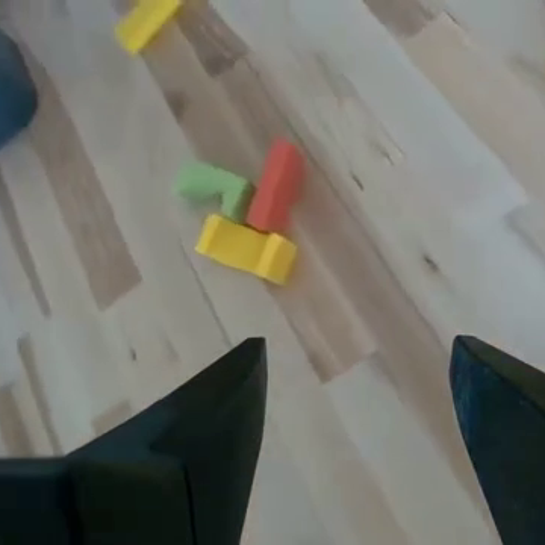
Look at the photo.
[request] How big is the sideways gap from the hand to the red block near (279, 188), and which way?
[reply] 34 millimeters left
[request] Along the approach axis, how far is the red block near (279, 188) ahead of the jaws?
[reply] 241 millimeters
